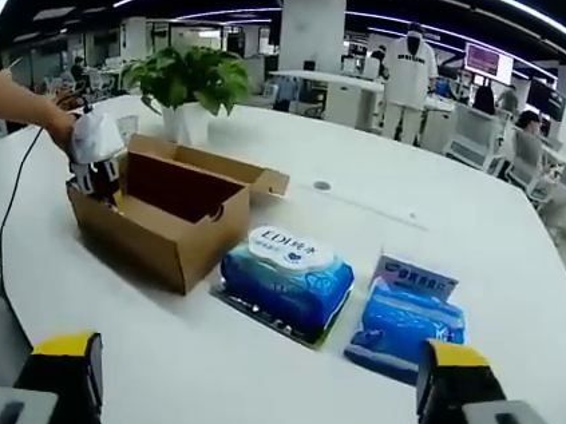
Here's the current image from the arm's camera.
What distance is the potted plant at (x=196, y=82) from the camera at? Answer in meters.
0.710m

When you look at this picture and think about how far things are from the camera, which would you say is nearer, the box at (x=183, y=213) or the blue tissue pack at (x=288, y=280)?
The blue tissue pack

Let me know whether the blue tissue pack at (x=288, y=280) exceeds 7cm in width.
Yes

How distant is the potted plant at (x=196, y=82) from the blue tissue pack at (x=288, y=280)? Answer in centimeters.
63.0cm

